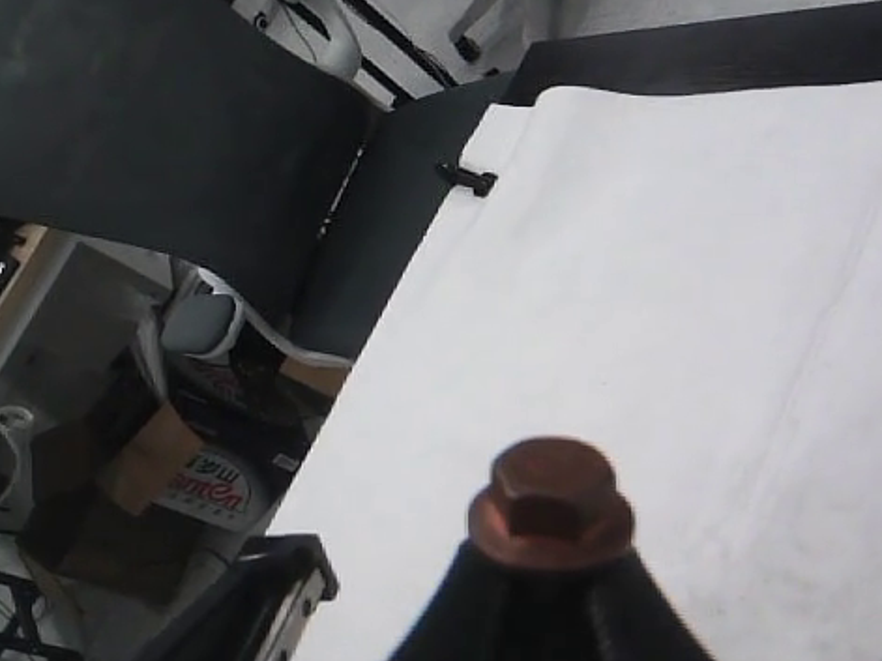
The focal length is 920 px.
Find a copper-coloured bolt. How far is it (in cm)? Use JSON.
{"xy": [553, 514], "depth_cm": 10.5}
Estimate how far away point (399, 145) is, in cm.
156.8
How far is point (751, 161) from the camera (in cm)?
57.5
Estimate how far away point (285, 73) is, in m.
1.53
